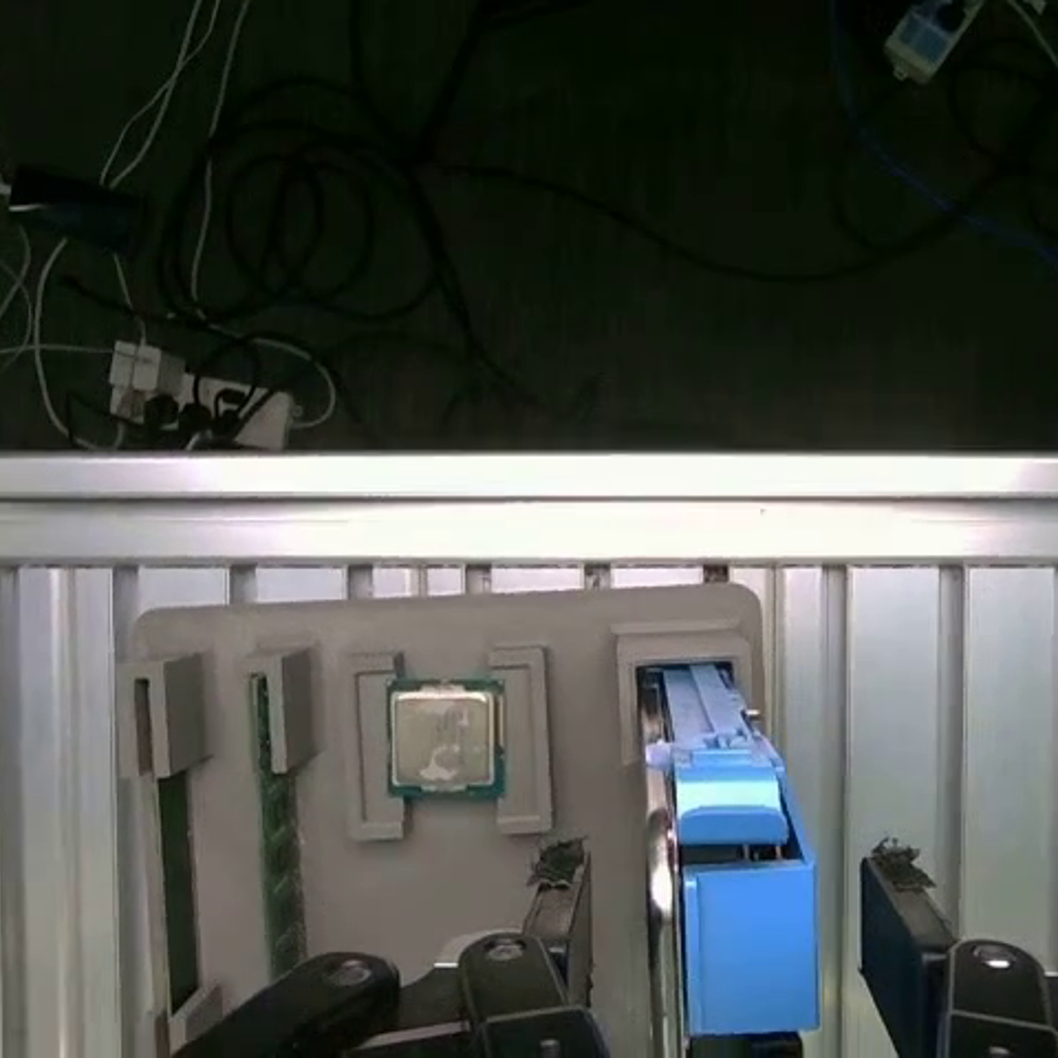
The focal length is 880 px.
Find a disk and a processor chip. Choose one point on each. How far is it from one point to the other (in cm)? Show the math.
Disk: at (706, 728), depth ~ 17.3 cm
Processor chip: at (441, 737), depth ~ 27.1 cm
Offset across the image ~ 7.9 cm
Depth offset = 27.1 - 17.3 = 9.8 cm
Distance = sqrt(offset across the image**2 + depth offset**2) = sqrt(7.9**2 + 9.8**2) = 12.6 cm
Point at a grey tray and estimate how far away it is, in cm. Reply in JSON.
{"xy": [338, 640], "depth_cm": 28.1}
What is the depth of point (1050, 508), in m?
0.290
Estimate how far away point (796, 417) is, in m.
1.074
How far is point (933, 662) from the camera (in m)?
0.291
